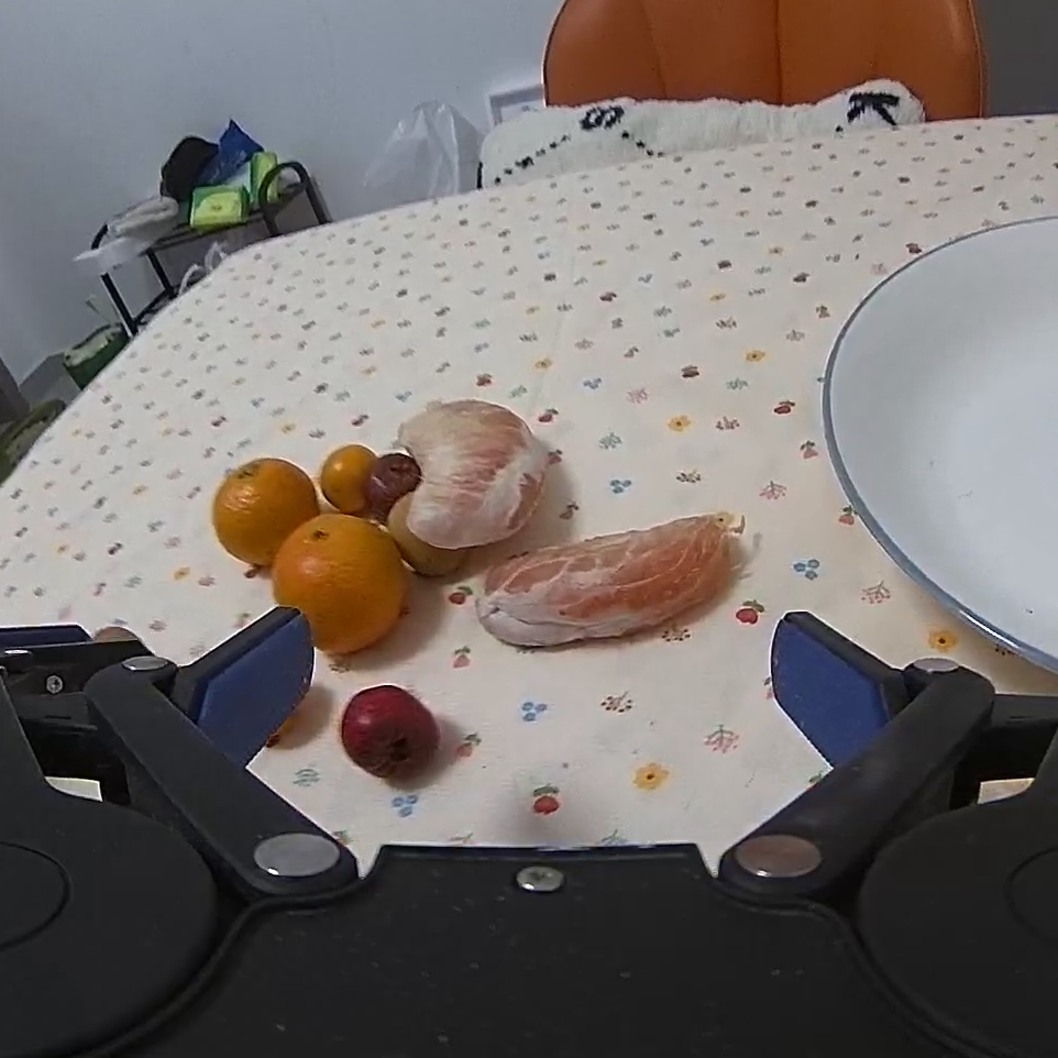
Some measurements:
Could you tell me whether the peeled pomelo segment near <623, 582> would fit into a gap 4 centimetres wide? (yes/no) yes
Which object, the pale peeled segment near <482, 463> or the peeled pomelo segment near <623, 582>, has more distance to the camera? the pale peeled segment
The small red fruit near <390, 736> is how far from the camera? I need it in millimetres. approx. 190 millimetres
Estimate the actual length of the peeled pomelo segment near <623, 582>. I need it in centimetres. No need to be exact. approx. 7 centimetres
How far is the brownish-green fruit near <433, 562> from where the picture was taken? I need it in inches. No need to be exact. approx. 10 inches
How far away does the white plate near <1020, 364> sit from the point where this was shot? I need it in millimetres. approx. 239 millimetres
